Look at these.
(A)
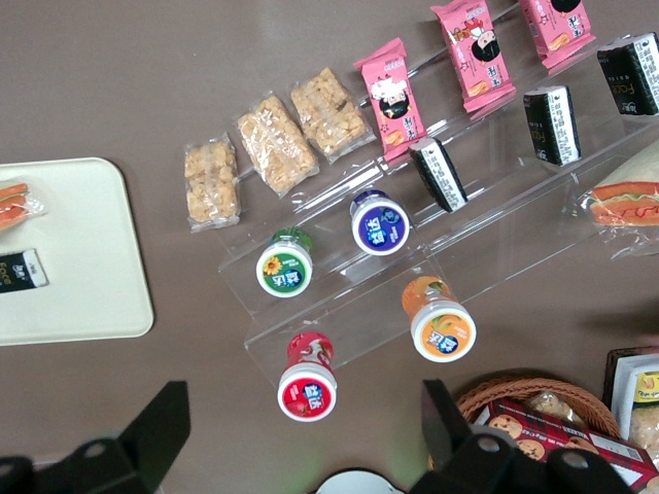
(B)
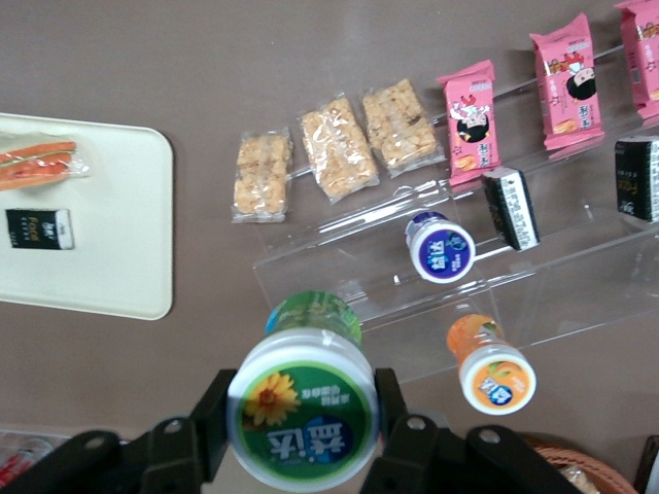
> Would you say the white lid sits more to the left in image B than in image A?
No
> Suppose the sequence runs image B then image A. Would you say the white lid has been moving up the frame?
Yes
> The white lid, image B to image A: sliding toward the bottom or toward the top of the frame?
Toward the top
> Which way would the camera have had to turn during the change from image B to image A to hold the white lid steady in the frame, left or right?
Left
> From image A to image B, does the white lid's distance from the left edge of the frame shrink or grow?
Grow
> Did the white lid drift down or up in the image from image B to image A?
Up
